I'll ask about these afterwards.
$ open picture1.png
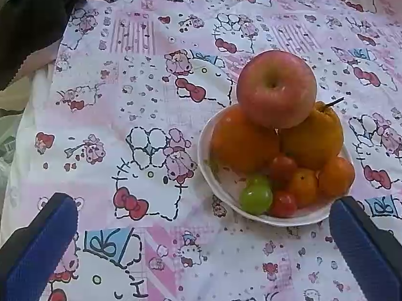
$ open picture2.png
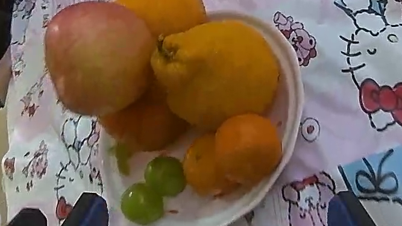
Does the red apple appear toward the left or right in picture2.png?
left
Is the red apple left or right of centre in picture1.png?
right
